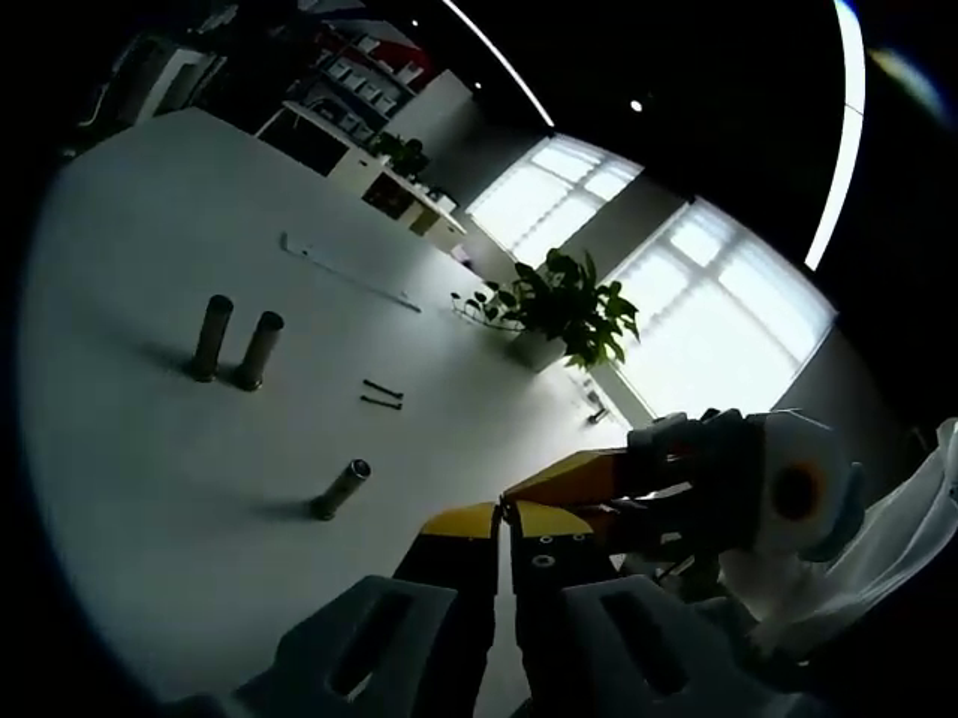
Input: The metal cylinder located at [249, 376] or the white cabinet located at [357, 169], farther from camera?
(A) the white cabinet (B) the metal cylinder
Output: (A) the white cabinet
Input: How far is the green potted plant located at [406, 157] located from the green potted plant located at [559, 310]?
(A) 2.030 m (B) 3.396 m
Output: (B) 3.396 m
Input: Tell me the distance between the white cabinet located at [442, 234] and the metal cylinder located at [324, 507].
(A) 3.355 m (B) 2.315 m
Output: (A) 3.355 m
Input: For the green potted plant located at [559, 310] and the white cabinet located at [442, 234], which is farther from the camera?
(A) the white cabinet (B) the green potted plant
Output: (A) the white cabinet
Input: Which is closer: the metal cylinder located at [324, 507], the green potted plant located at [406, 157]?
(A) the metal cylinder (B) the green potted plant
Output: (A) the metal cylinder
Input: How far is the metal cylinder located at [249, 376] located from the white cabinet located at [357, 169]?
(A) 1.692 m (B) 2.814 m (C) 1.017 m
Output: (B) 2.814 m
